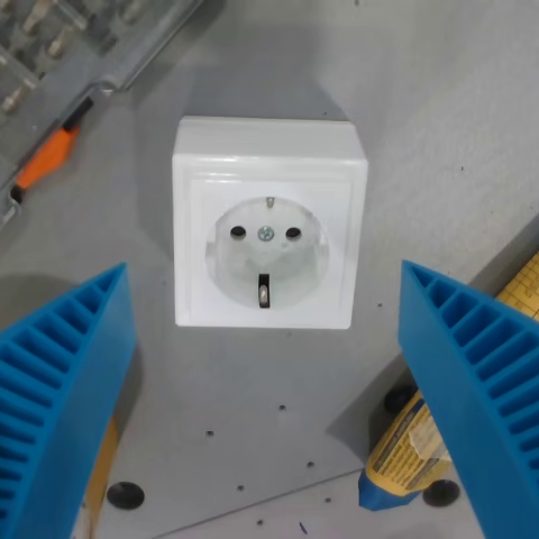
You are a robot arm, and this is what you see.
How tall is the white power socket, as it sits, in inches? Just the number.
2.0
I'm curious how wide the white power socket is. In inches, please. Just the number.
2.4
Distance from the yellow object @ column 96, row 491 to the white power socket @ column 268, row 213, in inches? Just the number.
5.3
